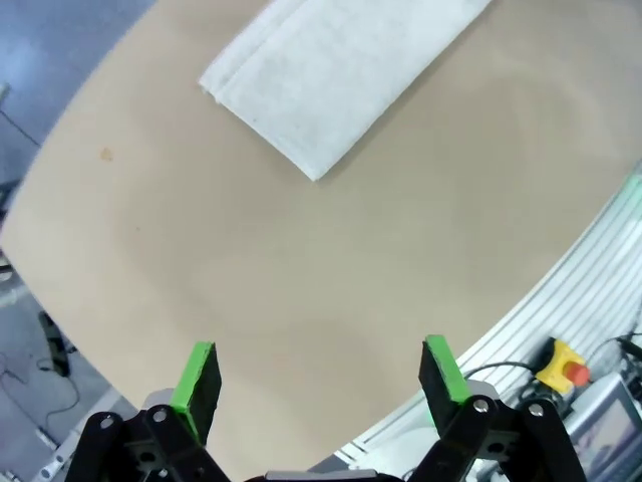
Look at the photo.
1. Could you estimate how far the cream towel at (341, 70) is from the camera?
37.1 centimeters
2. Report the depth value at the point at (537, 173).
38.7 centimeters
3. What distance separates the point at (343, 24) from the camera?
35.9 centimeters
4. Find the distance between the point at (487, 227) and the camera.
40.2 centimeters
